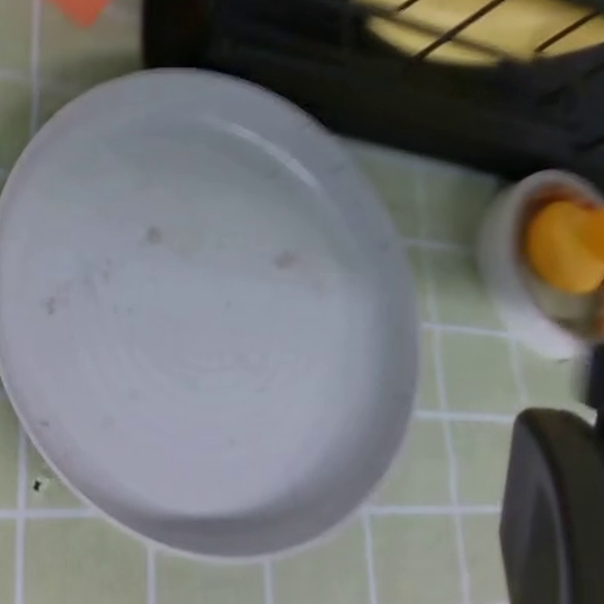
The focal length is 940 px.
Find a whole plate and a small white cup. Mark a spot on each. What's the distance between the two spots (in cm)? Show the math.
Whole plate: at (198, 308), depth ~ 39.8 cm
Small white cup: at (510, 267), depth ~ 46.5 cm
Difference in the image plane ~ 15.2 cm
Depth difference = 46.5 - 39.8 = 6.7 cm
Straight-line distance = sqrt(difference in the image plane**2 + depth difference**2) = sqrt(15.2**2 + 6.7**2) = 16.6 cm
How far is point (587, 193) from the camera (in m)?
0.49
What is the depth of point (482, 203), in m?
0.50
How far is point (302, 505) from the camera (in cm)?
38.9
